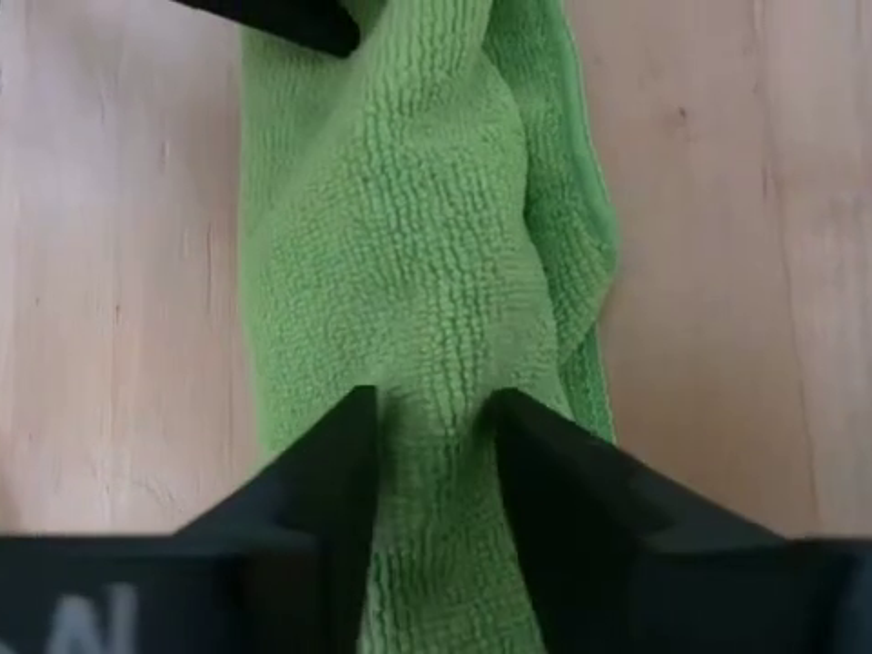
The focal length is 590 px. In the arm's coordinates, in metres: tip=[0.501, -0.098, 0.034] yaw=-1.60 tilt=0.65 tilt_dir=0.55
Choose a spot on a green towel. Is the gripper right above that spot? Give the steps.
Green towel: pixel (429, 238)
Spot straight below the gripper: (445, 429)
Offset right in the image ≈ -0.001 m
Offset up in the image ≈ 0.035 m
Image right, in the arm's axes = (cos(yaw), sin(yaw)) = (cos(-1.60), sin(-1.60)) = (-0.029, -1.000)
Image up, in the arm's axes = (-sin(yaw), cos(yaw)) = (1.000, -0.029)
Move = offset right × image right + offset up × image up = -0.001 × (-0.029, -1.000) + 0.035 × (1.000, -0.029) = (0.035, 0.000) m
Target = tip + move = (0.501, -0.098) + (0.035, 0.000) = (0.536, -0.098) m
Length of the move = √(0.035² + 0.000²) = 0.035 m
Lined up (within 0.02 m)? 0.035 ≥ 0.02, so no
